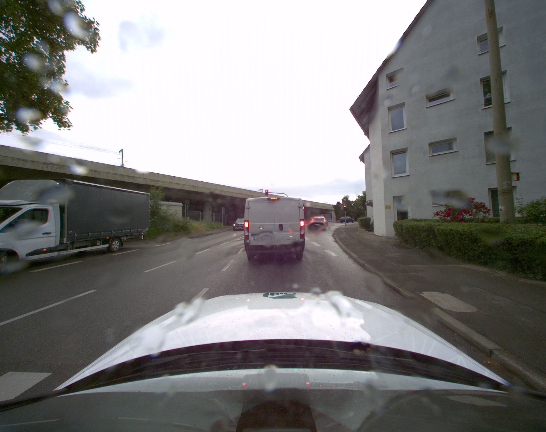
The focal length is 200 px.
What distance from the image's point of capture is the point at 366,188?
26.4 metres

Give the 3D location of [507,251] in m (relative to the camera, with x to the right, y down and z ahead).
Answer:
(5.12, 0.80, 4.53)

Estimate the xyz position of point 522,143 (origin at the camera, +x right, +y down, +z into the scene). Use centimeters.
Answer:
(1105, -316, 917)

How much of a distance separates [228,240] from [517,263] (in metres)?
13.4

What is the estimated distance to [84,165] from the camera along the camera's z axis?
22250 mm

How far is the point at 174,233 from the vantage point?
1870 cm

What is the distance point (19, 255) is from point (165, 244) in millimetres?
6772

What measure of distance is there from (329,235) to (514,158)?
10484mm

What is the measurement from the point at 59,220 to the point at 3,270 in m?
2.18

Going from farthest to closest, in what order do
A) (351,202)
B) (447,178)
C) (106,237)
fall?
(351,202) → (447,178) → (106,237)

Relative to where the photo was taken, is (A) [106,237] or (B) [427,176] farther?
(B) [427,176]

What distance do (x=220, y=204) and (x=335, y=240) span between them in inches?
1289

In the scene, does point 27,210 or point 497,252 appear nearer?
point 497,252

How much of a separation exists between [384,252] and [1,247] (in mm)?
12481

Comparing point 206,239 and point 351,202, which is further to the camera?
point 351,202

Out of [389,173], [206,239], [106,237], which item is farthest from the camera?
[206,239]

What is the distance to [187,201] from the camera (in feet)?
123

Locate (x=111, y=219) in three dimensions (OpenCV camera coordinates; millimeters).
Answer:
(-8152, 223, 10069)

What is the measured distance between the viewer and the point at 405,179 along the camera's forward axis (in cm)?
1181

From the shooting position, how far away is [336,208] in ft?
238

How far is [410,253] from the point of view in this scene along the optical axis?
718 cm

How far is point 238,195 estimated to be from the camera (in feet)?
127

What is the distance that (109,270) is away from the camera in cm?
628
